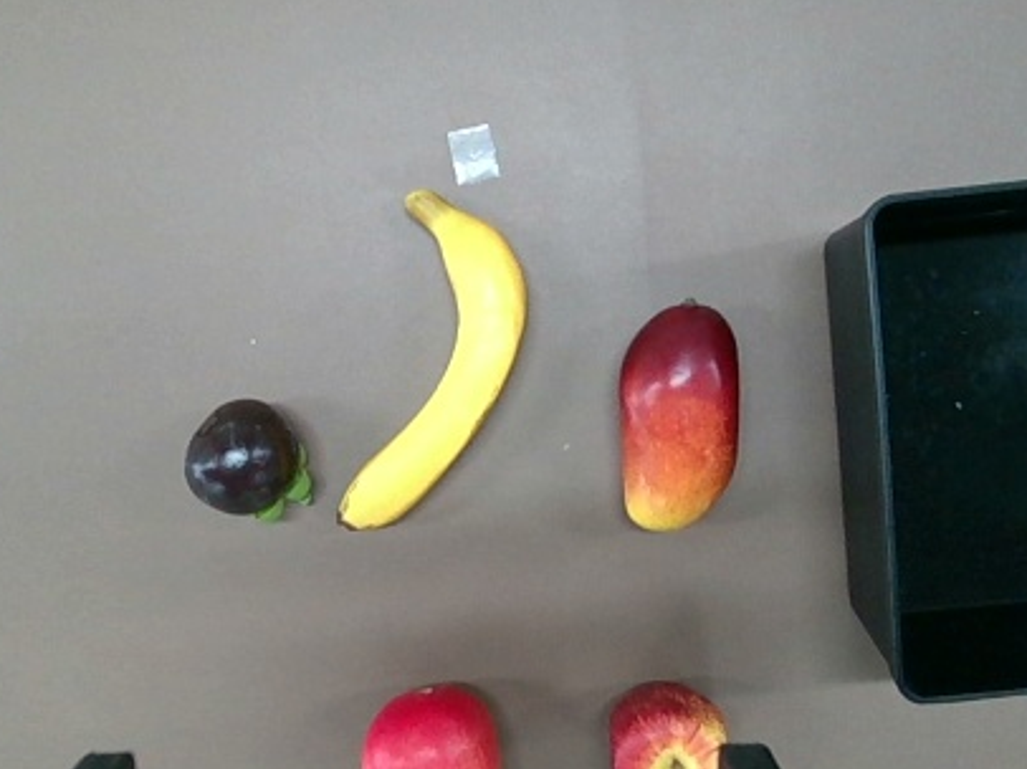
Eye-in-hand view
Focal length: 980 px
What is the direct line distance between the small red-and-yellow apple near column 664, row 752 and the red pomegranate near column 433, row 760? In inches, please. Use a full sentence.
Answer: Measured point to point, the small red-and-yellow apple near column 664, row 752 and the red pomegranate near column 433, row 760 are 4.8 inches apart.
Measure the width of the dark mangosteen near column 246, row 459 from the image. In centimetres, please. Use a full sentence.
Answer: A gripper closing on the dark mangosteen near column 246, row 459 needs an opening of about 6.4 centimetres.
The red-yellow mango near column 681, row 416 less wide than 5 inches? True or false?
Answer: True.
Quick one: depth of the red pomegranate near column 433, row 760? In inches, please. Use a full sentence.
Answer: From the viewpoint of this photo, the red pomegranate near column 433, row 760 is 20.1 inches away.
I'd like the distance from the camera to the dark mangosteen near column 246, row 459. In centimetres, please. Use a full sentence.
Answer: From where the picture was taken, the dark mangosteen near column 246, row 459 is about 51.2 centimetres away.
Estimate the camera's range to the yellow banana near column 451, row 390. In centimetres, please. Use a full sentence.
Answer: The depth of the yellow banana near column 451, row 390 is 53.0 centimetres.
